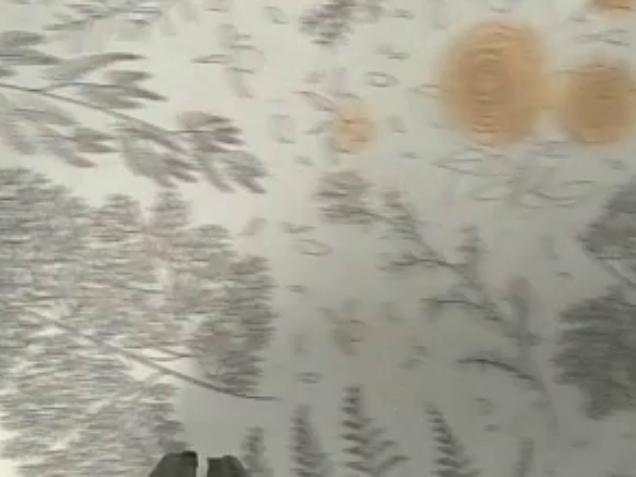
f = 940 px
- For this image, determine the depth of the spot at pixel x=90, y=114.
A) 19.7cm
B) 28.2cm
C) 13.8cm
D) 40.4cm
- B
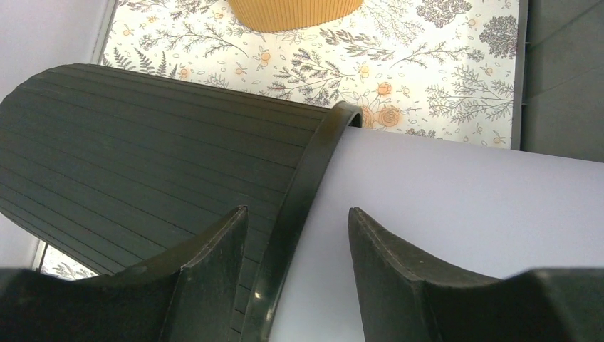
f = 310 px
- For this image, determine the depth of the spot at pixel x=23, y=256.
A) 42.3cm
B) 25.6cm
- A
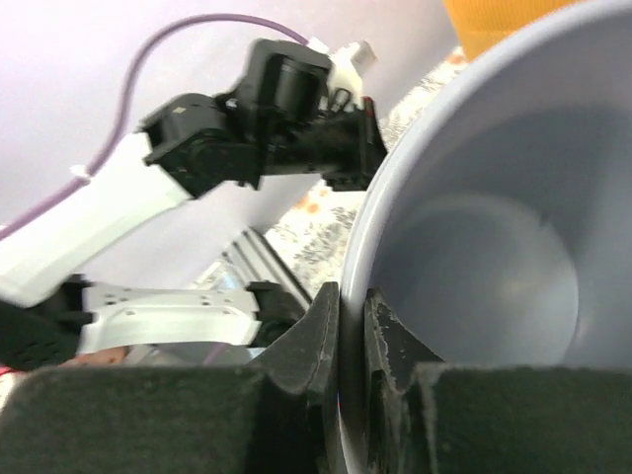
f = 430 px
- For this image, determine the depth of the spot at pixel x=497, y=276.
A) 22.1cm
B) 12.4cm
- A
